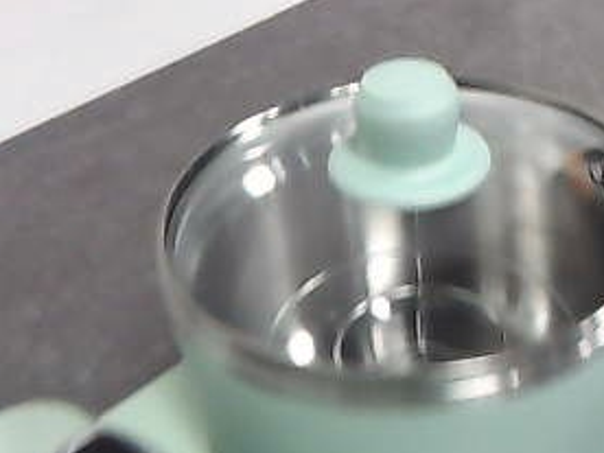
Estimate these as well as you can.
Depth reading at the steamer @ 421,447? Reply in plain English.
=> Somewhere near 26.1 centimetres.
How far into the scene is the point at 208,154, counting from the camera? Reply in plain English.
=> About 34.1 centimetres from the camera.
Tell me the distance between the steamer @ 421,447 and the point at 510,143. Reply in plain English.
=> Just about 13.8 centimetres.
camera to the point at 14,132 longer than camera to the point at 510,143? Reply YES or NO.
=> YES
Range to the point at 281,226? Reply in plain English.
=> Its depth is about 36.0 centimetres.
